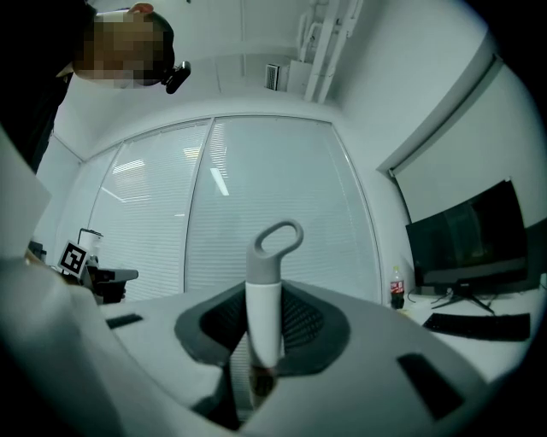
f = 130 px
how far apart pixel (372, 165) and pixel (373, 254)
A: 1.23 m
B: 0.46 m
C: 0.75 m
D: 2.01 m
C
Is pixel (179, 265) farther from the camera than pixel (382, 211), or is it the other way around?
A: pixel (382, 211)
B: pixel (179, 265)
A
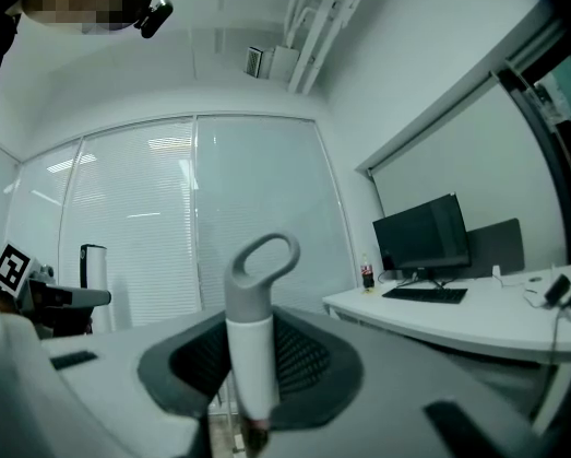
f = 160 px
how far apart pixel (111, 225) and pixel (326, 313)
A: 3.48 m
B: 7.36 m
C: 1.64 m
C
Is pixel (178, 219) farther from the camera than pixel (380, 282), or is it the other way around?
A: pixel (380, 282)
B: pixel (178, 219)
A
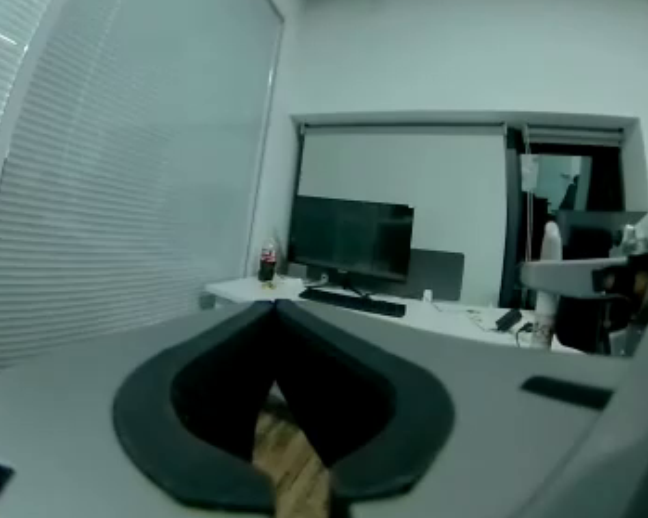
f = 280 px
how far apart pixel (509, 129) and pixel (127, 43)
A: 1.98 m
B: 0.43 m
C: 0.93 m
A
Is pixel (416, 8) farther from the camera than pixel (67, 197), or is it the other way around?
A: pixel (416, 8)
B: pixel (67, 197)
A
